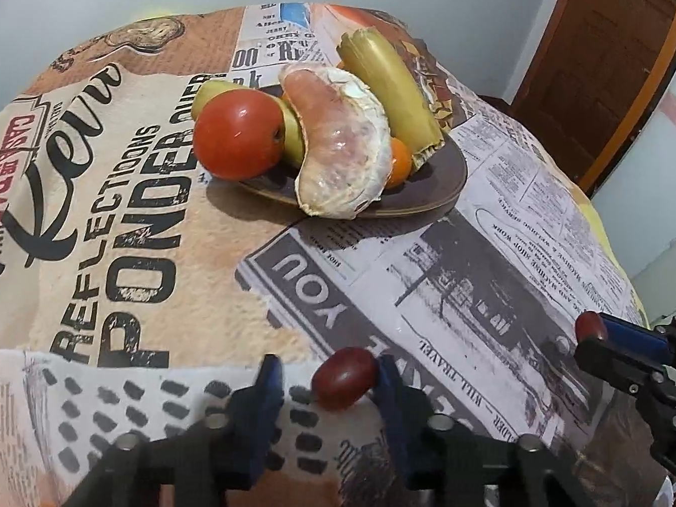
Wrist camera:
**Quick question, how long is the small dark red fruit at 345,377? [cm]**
2.8

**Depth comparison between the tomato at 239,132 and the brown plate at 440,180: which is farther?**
brown plate

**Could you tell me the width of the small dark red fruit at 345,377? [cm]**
2.0

